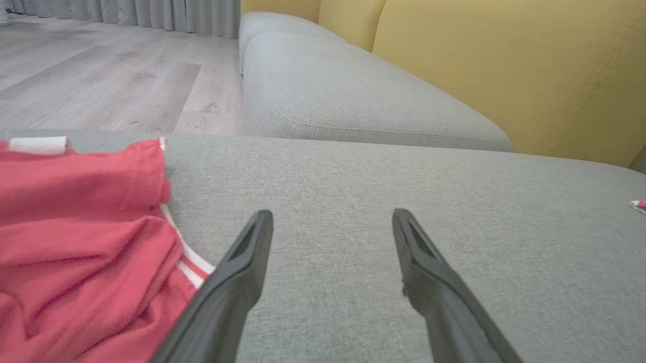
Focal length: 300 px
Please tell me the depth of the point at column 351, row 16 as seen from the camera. Somewhere near 178.3 cm.
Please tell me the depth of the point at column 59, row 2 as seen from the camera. Somewhere near 276.9 cm.
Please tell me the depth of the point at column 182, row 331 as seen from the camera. Somewhere near 6.3 cm.
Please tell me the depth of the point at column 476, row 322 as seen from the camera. Somewhere near 6.1 cm.
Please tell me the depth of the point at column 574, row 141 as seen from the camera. Somewhere near 62.2 cm.
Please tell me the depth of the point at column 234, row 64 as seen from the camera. Somewhere near 223.6 cm.
